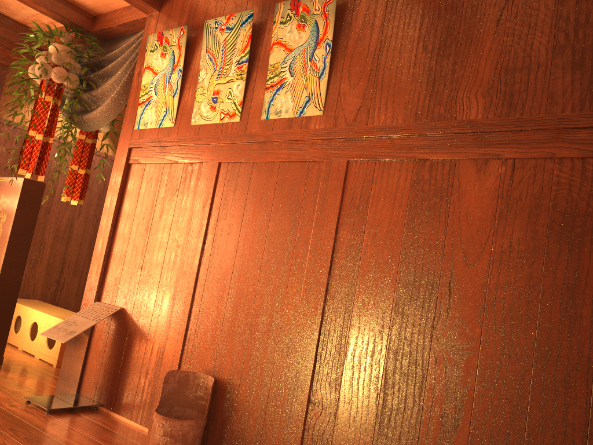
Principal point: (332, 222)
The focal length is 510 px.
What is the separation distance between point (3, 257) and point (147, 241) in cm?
118

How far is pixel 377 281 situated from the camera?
2.03 metres

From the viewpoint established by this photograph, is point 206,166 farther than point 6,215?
No

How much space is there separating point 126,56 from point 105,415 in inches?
90.8

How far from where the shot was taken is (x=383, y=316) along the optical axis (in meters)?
1.99

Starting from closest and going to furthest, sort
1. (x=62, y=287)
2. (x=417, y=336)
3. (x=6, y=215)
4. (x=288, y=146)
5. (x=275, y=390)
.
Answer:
(x=417, y=336) < (x=275, y=390) < (x=288, y=146) < (x=6, y=215) < (x=62, y=287)

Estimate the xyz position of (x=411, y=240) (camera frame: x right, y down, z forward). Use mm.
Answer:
(307, 71, 1987)

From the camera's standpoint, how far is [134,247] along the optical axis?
295cm

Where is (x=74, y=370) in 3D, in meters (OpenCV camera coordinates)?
(-1.39, 0.80, 2.77)

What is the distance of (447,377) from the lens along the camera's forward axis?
5.91 ft

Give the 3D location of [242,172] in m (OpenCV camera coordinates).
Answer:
(-0.45, -0.25, 2.59)

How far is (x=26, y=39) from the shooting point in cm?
349

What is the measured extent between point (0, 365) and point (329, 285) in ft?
8.67

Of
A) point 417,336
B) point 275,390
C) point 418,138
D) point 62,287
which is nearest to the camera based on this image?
point 417,336

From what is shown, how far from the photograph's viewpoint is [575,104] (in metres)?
1.72

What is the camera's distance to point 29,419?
8.12ft

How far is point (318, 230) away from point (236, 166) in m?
0.67

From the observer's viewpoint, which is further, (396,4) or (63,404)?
(63,404)

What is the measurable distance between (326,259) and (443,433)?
0.81m

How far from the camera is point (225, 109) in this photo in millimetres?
2708

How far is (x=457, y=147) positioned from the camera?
1945 mm

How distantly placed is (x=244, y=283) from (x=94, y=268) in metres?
1.22

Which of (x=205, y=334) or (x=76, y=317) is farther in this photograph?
(x=76, y=317)
